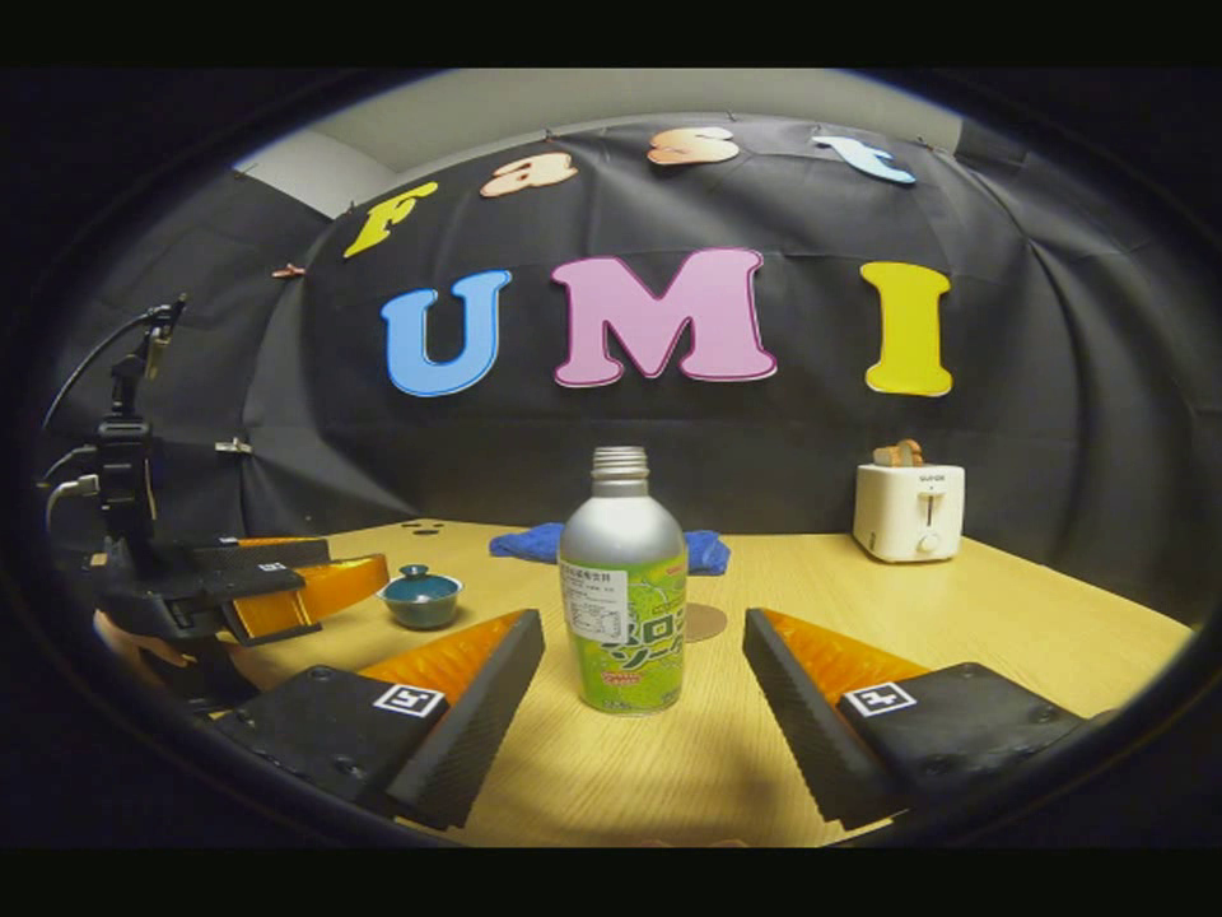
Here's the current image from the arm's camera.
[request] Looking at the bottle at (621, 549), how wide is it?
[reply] 6.2 cm
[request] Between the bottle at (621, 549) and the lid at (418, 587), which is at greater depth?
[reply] the lid
